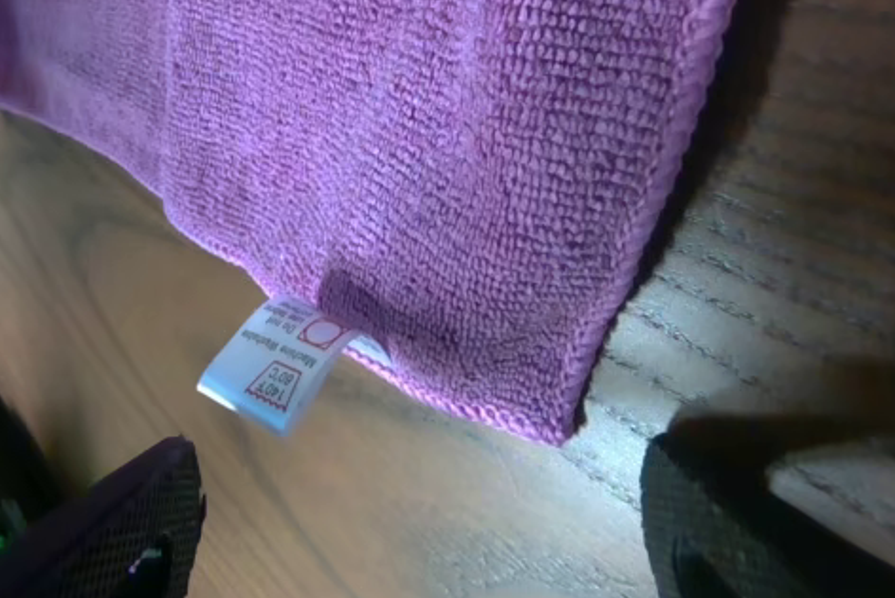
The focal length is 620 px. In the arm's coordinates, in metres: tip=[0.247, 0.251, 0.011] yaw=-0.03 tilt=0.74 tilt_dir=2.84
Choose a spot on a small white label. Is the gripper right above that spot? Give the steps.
Small white label: pixel (266, 373)
Spot straight below the gripper: (486, 437)
Error right in the image ≈ -0.023 m
Error up in the image ≈ 0.014 m
Image right, in the arm's axes = (cos(yaw), sin(yaw)) = (cos(-0.03), sin(-0.03)) = (1.000, -0.030)
Image up, in the arm's axes = (-sin(yaw), cos(yaw)) = (0.030, 1.000)
Move = error right × image right + error up × image up = -0.023 × (1.000, -0.030) + 0.014 × (0.030, 1.000) = (-0.023, 0.015) m
Target = tip + move = (0.247, 0.251) + (-0.023, 0.015) = (0.224, 0.266) m
Length of the move = √((-0.023)² + 0.015²) = 0.027 m
Lined up (within 0.02 m)? 0.027 ≥ 0.02, so no
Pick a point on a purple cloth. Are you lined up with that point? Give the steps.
Purple cloth: pixel (393, 97)
Spot straight below the gripper: (486, 437)
Error right in the image ≈ -0.025 m
Error up in the image ≈ 0.057 m
Image right, in the arm's axes = (cos(yaw), sin(yaw)) = (cos(-0.03), sin(-0.03)) = (1.000, -0.030)
Image up, in the arm's axes = (-sin(yaw), cos(yaw)) = (0.030, 1.000)
Move = error right × image right + error up × image up = -0.025 × (1.000, -0.030) + 0.057 × (0.030, 1.000) = (-0.023, 0.058) m
Target = tip + move = (0.247, 0.251) + (-0.023, 0.058) = (0.224, 0.309) m
Length of the move = √((-0.023)² + 0.058²) = 0.062 m
Lined up (within 0.02 m)? 0.062 ≥ 0.02, so no
